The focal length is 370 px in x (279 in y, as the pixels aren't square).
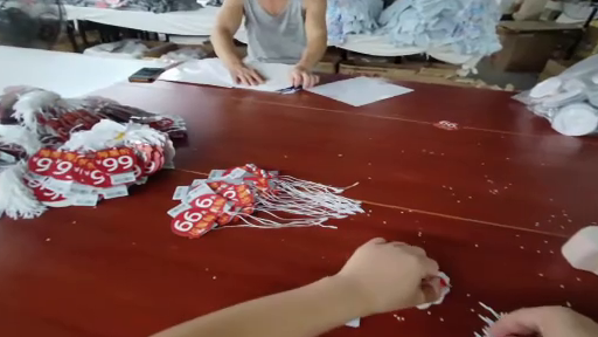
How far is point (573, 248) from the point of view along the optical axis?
0.542m

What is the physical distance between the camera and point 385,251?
0.434 metres

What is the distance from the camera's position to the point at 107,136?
691mm

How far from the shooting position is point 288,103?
1140 mm

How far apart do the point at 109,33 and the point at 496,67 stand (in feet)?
18.585

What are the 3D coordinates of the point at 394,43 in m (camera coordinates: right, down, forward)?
(0.727, -1.269, 2.689)

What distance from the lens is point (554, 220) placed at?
2.114 feet

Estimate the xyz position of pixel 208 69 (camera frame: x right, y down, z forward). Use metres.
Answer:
(-0.326, -0.480, 1.302)

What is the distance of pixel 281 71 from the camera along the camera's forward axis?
4.271ft

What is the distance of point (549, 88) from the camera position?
1.154 meters

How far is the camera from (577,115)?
0.973 metres

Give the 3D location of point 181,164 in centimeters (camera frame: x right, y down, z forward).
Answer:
(-24.4, -1.5, 77.1)

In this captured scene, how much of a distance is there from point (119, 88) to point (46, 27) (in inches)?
54.20

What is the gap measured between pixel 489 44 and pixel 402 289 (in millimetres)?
3139

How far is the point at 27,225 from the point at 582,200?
3.300 feet

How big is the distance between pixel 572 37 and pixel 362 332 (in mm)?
6109

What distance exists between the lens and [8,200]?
640 millimetres
